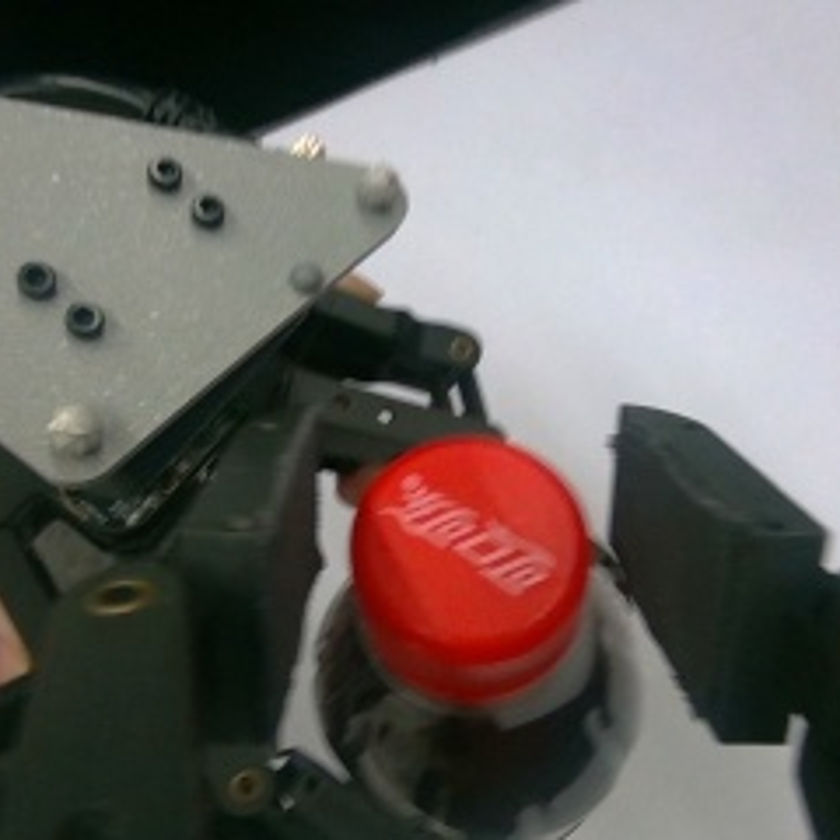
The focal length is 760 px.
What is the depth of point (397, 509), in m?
0.091
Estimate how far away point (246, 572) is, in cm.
7.1
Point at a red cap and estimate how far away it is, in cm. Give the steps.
Location: (470, 554)
Endpoints: (472, 439), (472, 701)
Size in the image = 701 - 439 = 262 px
Real size: about 3.1 cm
Depth = focal length * real size / size in the image = 760 * 3.1 / 262 = 9.0 cm
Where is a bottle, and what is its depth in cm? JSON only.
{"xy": [477, 684], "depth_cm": 8.4}
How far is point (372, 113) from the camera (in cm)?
47.4
